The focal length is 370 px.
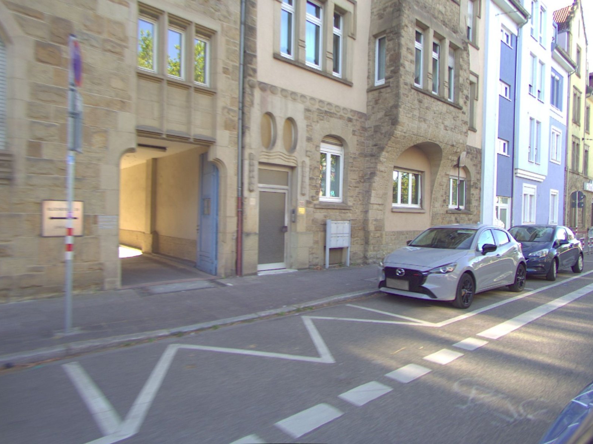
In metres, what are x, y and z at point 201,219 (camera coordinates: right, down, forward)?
(-2.45, -0.06, 9.36)

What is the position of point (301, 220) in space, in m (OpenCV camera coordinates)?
(0.12, -0.04, 9.91)

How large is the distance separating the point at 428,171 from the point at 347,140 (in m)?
4.32

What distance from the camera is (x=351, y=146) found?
11.1 metres

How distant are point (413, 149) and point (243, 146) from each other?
6.91 meters

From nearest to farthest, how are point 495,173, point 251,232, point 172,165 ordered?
point 251,232
point 172,165
point 495,173

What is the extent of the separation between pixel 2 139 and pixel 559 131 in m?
28.7

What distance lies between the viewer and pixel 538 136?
20.7 metres

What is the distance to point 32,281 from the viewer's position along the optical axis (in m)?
6.00

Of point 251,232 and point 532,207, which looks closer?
point 251,232

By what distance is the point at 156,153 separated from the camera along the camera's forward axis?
11.3 metres

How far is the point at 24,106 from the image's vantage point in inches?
232

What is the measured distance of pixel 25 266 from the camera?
19.6 ft

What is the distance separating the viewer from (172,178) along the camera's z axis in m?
11.3

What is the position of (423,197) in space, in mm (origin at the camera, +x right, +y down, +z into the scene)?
(4695, -868, 13702)

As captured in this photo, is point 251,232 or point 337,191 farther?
point 337,191

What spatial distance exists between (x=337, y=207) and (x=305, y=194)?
4.23 ft

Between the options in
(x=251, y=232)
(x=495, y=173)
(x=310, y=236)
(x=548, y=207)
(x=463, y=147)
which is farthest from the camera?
(x=548, y=207)

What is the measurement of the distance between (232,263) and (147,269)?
2.19 metres

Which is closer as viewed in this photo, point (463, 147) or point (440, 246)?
point (440, 246)

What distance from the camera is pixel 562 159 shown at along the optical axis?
24.5 meters

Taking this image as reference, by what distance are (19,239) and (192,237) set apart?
463 cm

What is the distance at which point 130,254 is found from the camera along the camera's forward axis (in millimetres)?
11791
